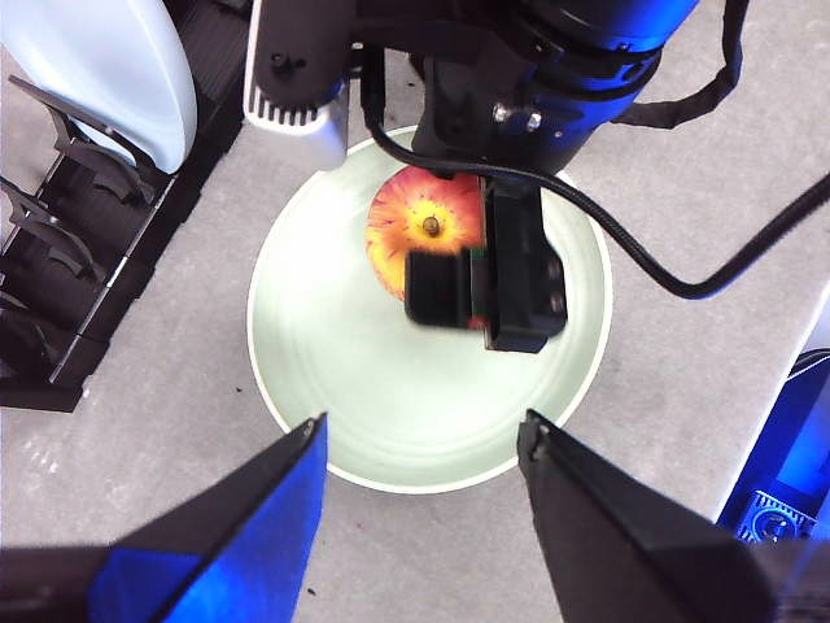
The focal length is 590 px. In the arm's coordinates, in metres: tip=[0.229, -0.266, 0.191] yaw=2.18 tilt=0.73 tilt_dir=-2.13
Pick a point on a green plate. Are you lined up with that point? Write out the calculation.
Green plate: at (424, 405)
Going straight down, the gripper lands at: (544, 466)
Offset right in the picture: about -0.061 m
Offset up in the picture: about 0.033 m
Picture right, in the arm's axes = (cos(yaw), sin(yaw)) = (cos(2.18), sin(2.18)) = (-0.572, 0.820)
Picture up, in the arm's axes = (-sin(yaw), cos(yaw)) = (-0.820, -0.572)
Move = offset right * picture right + offset up * picture up = -0.061 * (-0.572, 0.820) + 0.033 * (-0.820, -0.572) = (0.008, -0.069) m
Target = tip + move = (0.229, -0.266) + (0.008, -0.069) = (0.237, -0.335) m
Distance to move = sqrt(0.008^2 + (-0.069)^2) = 0.069 m
Lined up (within 0.02 m)? 0.069 >= 0.02, so no
